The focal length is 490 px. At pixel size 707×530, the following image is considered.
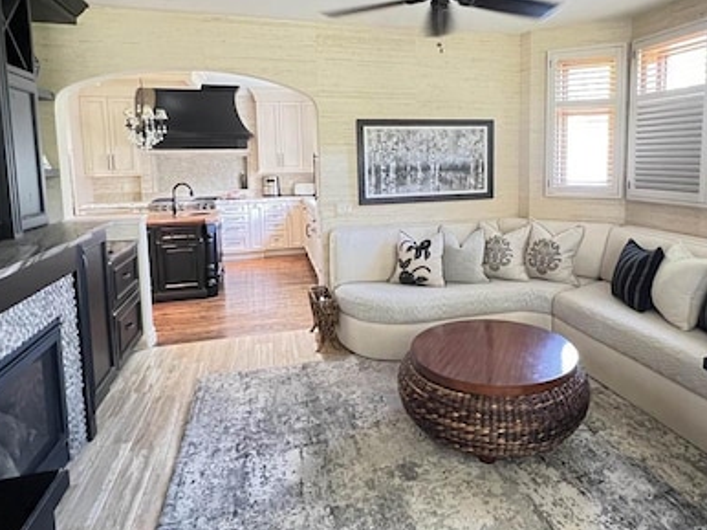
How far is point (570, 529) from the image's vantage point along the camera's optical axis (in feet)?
6.70

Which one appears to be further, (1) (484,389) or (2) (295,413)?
(2) (295,413)

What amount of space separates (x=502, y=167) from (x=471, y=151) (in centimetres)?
37

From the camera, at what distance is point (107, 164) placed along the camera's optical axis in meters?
7.25

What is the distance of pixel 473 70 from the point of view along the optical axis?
4.30 m

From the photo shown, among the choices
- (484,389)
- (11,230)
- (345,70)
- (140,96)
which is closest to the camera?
(484,389)

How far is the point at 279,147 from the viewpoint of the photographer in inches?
306

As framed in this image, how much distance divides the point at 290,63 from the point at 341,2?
0.77 meters

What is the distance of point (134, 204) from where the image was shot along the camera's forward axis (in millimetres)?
7355

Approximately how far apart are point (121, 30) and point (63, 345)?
7.91 ft

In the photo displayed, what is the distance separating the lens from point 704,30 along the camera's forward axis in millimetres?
2965

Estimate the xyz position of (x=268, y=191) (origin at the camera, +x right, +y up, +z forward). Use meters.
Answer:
(-1.32, 1.23, 8.01)

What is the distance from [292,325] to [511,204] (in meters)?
2.44

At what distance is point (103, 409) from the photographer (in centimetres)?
338

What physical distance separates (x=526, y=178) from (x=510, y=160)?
248 millimetres

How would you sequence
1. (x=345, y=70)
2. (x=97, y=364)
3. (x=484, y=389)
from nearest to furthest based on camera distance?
(x=484, y=389), (x=97, y=364), (x=345, y=70)

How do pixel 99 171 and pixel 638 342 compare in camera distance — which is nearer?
pixel 638 342

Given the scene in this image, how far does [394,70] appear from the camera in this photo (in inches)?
165

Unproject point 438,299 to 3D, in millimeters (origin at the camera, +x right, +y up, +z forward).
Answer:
(662, -245, 3664)

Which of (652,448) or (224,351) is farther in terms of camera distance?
(224,351)

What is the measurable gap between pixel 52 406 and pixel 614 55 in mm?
4537

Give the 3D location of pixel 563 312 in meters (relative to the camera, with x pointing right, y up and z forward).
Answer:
(1.60, -0.35, 3.56)

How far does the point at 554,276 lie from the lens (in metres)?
3.87
